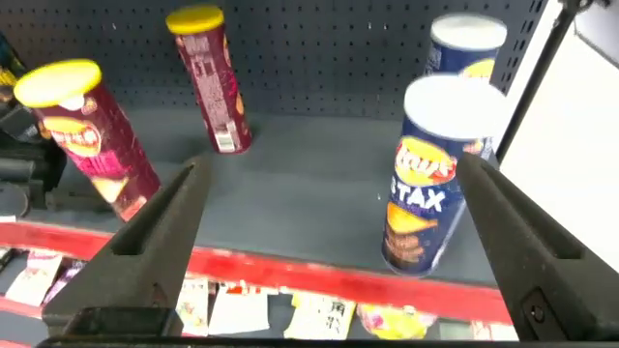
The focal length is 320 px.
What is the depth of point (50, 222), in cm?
45.0
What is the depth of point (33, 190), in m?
0.378
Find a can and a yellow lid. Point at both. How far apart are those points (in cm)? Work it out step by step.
Can: at (61, 88), depth ~ 27.5 cm
Yellow lid: at (196, 18), depth ~ 38.5 cm
Gap across the image ~ 13.6 cm
Depth gap = 38.5 - 27.5 = 11.0 cm
Straight-line distance = sqrt(gap across the image**2 + depth gap**2) = sqrt(13.6**2 + 11.0**2) = 17.5 cm
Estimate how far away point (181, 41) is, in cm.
38.6
